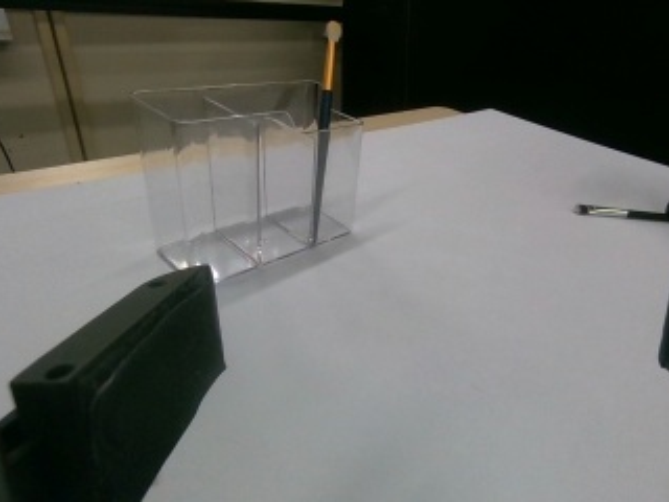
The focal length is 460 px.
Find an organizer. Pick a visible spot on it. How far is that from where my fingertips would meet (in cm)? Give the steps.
Where the fingertips would meet: pixel (434, 281), depth ≈ 11.4 cm
Organizer: pixel (237, 147), depth ≈ 24.7 cm
Forward = object depth − fingertip depth = 24.7 − 11.4 = 13.3 cm
Right of the fingertips ≈ -9.6 cm
Down from the fingertips ≈ -6.4 cm
Distance = √(forward² + right² + down²) = √(13.3² + (-9.6)² + (-6.4)²) = 17.6 cm
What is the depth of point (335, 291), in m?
0.288
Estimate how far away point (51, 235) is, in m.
0.300
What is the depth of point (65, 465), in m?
0.055
